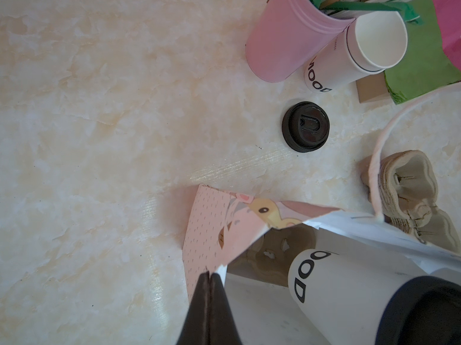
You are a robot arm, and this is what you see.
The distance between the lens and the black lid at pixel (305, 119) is 36.9 cm.
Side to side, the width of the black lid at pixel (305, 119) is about 8.8 cm.
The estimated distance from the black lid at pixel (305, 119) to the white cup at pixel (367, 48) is 12.3 cm.
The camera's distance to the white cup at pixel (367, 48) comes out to 27.8 cm.
